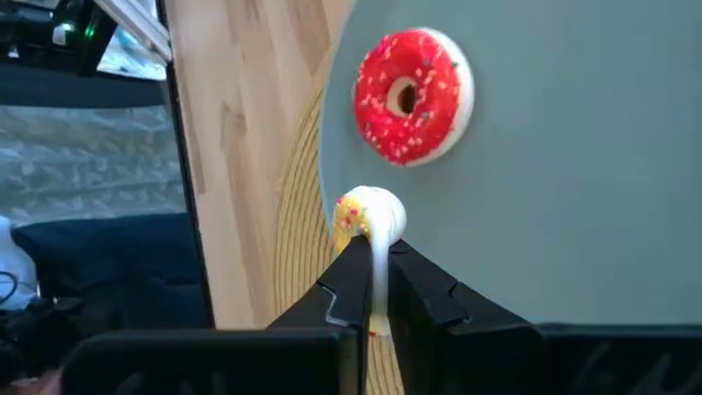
Nearer to camera: the red-iced donut at (x=412, y=91), or the grey-blue plate at (x=554, y=207)?

the grey-blue plate

How about the red-iced donut at (x=412, y=91), does it exceed 2.6 inches across? True or false?

false

